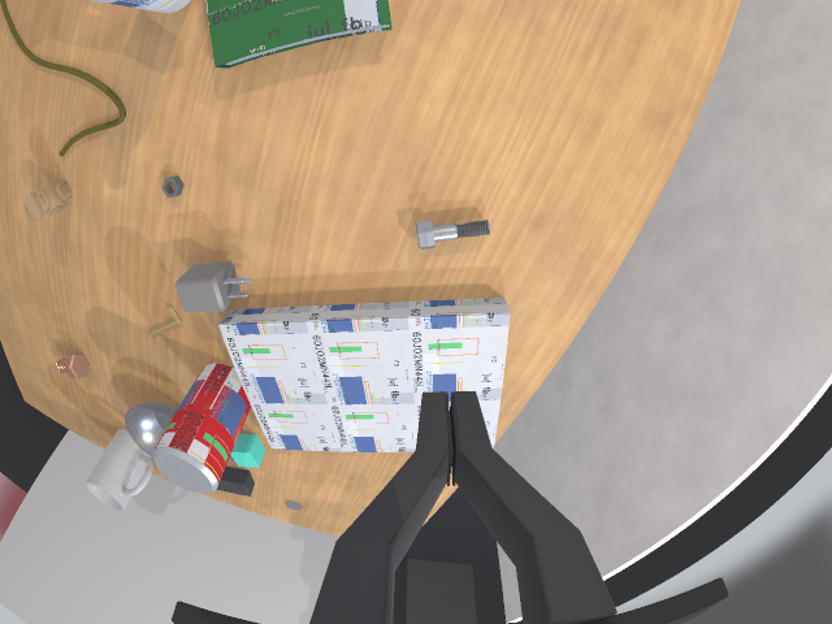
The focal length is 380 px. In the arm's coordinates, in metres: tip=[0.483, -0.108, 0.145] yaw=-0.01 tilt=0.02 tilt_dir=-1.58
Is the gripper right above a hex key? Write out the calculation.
Hex key: at (169, 324)
Going straight down, the gripper lands at: (433, 238)
Gap right in the picture: about -0.259 m
Gap up in the picture: about -0.084 m
Picture right, in the arm's axes = (cos(yaw), sin(yaw)) = (cos(-0.01), sin(-0.01)) = (1.000, -0.010)
Picture up, in the arm's axes = (-sin(yaw), cos(yaw)) = (0.010, 1.000)
Move = gap right * picture right + gap up * picture up = -0.259 * (1.000, -0.010) + (-0.084) * (0.010, 1.000) = (-0.260, -0.081) m
Target = tip + move = (0.483, -0.108) + (-0.260, -0.081) = (0.223, -0.189) m
Distance to move = sqrt((-0.260)^2 + (-0.081)^2) = 0.272 m
Lined up (within 0.02 m)? 0.272 >= 0.02, so no
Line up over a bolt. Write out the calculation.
Bolt: at (447, 232)
Going straight down, the gripper lands at: (433, 238)
Gap right in the picture: about 0.011 m
Gap up in the picture: about 0.004 m
Picture right, in the arm's axes = (cos(yaw), sin(yaw)) = (cos(-0.01), sin(-0.01)) = (1.000, -0.010)
Picture up, in the arm's axes = (-sin(yaw), cos(yaw)) = (0.010, 1.000)
Move = gap right * picture right + gap up * picture up = 0.011 * (1.000, -0.010) + 0.004 * (0.010, 1.000) = (0.011, 0.004) m
Target = tip + move = (0.483, -0.108) + (0.011, 0.004) = (0.494, -0.104) m
Distance to move = sqrt(0.011^2 + 0.004^2) = 0.012 m
Lined up to begin with (within 0.02 m)? 0.012 < 0.02, so yes
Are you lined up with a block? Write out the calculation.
Block: at (248, 451)
Going straight down, the gripper lands at: (433, 238)
Gap right in the picture: about -0.207 m
Gap up in the picture: about -0.243 m
Picture right, in the arm's axes = (cos(yaw), sin(yaw)) = (cos(-0.01), sin(-0.01)) = (1.000, -0.010)
Picture up, in the arm's axes = (-sin(yaw), cos(yaw)) = (0.010, 1.000)
Move = gap right * picture right + gap up * picture up = -0.207 * (1.000, -0.010) + (-0.243) * (0.010, 1.000) = (-0.209, -0.241) m
Target = tip + move = (0.483, -0.108) + (-0.209, -0.241) = (0.274, -0.349) m
Distance to move = sqrt((-0.209)^2 + (-0.241)^2) = 0.319 m
Lined up (within 0.02 m)? 0.319 >= 0.02, so no
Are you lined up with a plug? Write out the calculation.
Plug: at (209, 286)
Going straight down, the gripper lands at: (433, 238)
Gap right in the picture: about -0.172 m
Gap up in the picture: about -0.025 m
Picture right, in the arm's axes = (cos(yaw), sin(yaw)) = (cos(-0.01), sin(-0.01)) = (1.000, -0.010)
Picture up, in the arm's axes = (-sin(yaw), cos(yaw)) = (0.010, 1.000)
Move = gap right * picture right + gap up * picture up = -0.172 * (1.000, -0.010) + (-0.025) * (0.010, 1.000) = (-0.172, -0.023) m
Target = tip + move = (0.483, -0.108) + (-0.172, -0.023) = (0.311, -0.131) m
Distance to move = sqrt((-0.172)^2 + (-0.023)^2) = 0.174 m
Lined up (within 0.02 m)? 0.174 >= 0.02, so no
